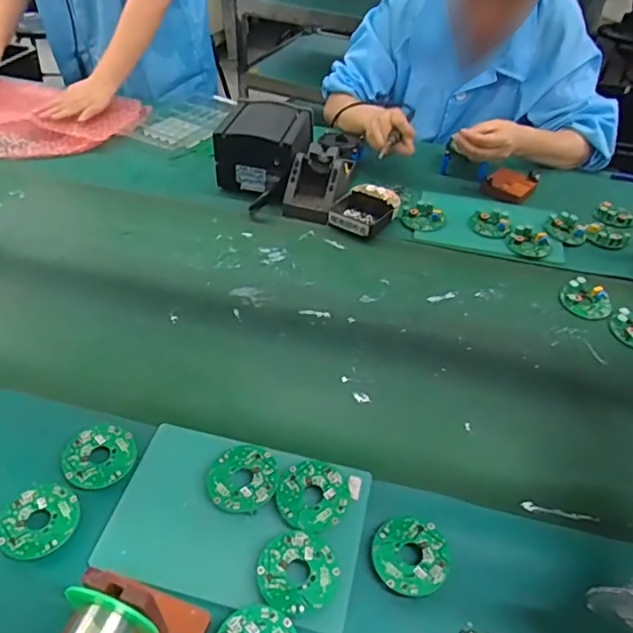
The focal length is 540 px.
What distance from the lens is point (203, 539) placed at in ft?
1.54

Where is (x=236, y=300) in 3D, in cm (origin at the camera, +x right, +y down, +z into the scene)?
(-10.5, -2.1, 70.0)

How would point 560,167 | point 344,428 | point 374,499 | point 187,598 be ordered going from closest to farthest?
point 187,598, point 374,499, point 344,428, point 560,167

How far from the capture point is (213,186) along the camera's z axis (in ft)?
2.89

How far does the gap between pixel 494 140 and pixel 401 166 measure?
18.0cm

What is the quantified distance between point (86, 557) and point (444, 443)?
355 mm

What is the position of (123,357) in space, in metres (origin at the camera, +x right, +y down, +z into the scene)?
(-0.225, 0.048, 0.622)

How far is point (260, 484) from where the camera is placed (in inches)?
19.30

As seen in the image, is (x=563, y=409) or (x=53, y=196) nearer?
(x=563, y=409)

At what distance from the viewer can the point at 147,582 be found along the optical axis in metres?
0.44

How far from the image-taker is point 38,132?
37.04 inches

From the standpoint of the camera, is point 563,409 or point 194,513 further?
point 563,409

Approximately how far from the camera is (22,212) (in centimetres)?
80.7

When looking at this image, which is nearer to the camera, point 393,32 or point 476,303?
point 476,303

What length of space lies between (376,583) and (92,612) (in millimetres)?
220

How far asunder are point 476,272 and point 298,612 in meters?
0.50

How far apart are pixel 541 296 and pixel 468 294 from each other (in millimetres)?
95

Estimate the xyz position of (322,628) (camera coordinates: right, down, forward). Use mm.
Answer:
(5, 245, 420)

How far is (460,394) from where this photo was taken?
60.1cm

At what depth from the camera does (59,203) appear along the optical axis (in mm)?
826

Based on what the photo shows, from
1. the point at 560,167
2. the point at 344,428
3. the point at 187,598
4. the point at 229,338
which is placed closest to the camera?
the point at 187,598

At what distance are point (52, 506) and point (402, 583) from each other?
312 millimetres

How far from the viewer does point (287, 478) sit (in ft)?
1.62
